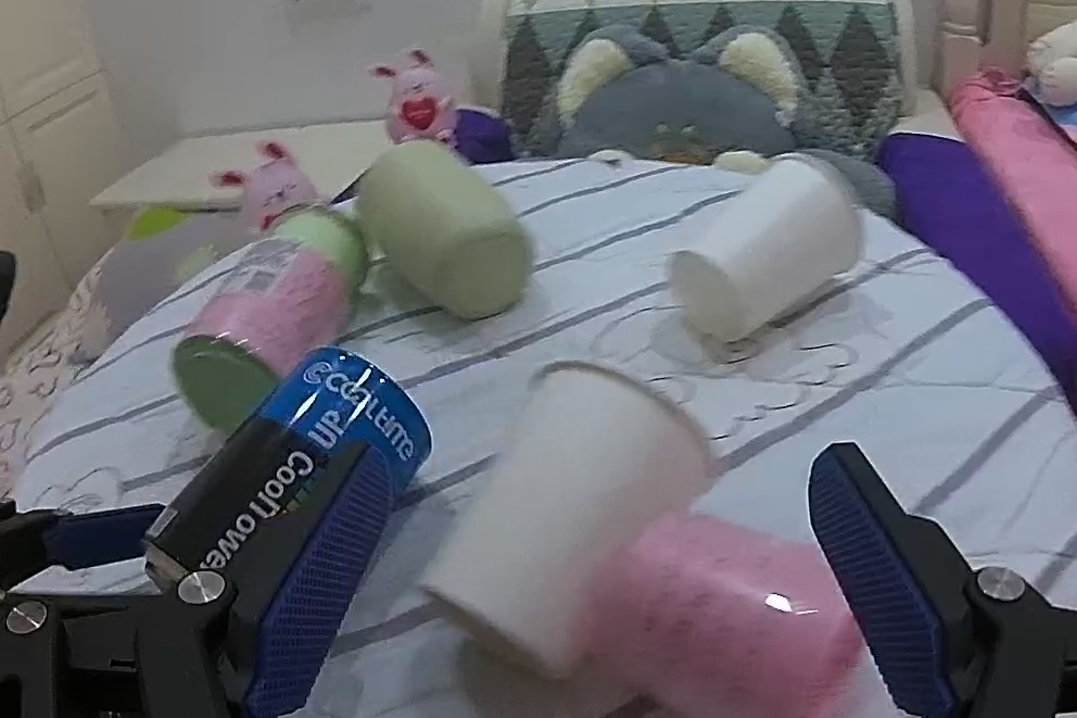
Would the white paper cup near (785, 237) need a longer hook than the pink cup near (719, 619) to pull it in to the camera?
yes
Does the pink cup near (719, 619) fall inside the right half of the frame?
yes
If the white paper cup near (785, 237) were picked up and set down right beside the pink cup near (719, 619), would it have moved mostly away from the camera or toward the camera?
toward the camera
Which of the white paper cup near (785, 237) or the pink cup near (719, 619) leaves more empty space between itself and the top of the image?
the pink cup
